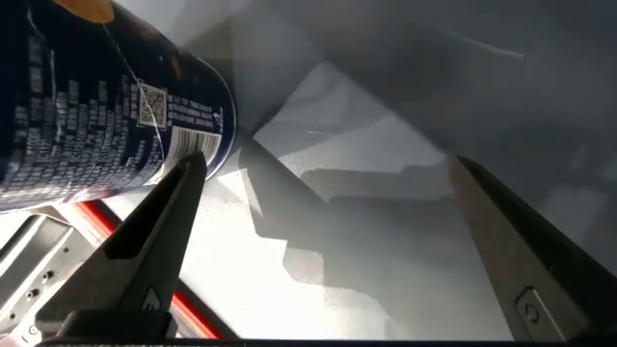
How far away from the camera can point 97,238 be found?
0.175m

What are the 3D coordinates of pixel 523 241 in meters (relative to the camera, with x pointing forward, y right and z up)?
(0.078, 0.055, -0.017)

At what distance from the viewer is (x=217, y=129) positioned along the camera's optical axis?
0.145 metres

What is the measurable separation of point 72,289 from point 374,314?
5.62 inches

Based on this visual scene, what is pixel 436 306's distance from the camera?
163 millimetres

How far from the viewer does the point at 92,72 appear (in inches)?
3.17

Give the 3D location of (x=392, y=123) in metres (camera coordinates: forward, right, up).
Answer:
(0.166, 0.046, 0.026)

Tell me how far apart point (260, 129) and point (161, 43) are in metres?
0.073

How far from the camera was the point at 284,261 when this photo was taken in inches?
6.94

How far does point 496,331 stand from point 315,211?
0.360 feet

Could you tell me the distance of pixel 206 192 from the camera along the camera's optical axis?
184 mm

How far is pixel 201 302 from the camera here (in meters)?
0.184

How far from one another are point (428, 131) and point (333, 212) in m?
0.066

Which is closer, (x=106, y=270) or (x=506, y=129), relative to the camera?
(x=106, y=270)

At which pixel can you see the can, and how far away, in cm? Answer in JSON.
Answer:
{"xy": [106, 106], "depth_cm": 8.5}

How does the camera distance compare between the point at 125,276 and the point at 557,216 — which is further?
the point at 557,216

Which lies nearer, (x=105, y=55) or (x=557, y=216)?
(x=105, y=55)

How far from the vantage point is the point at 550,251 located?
7.5cm
